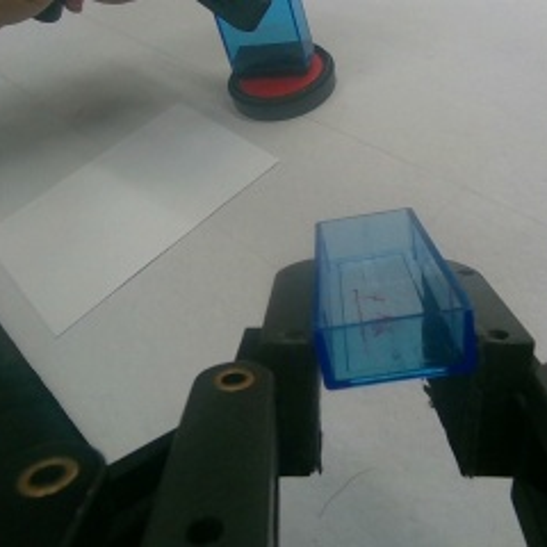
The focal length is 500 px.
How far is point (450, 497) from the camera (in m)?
0.165
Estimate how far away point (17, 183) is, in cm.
31.1
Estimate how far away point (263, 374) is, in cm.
7.3
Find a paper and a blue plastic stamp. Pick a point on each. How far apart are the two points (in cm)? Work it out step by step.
Paper: pixel (115, 215), depth ≈ 27.7 cm
Blue plastic stamp: pixel (409, 331), depth ≈ 7.9 cm
Gap across the image ≈ 13.9 cm
Depth gap = 27.7 - 7.9 = 19.8 cm
Total distance = √(gap across the image² + depth gap²) = √(13.9² + 19.8²) = 24.2 cm
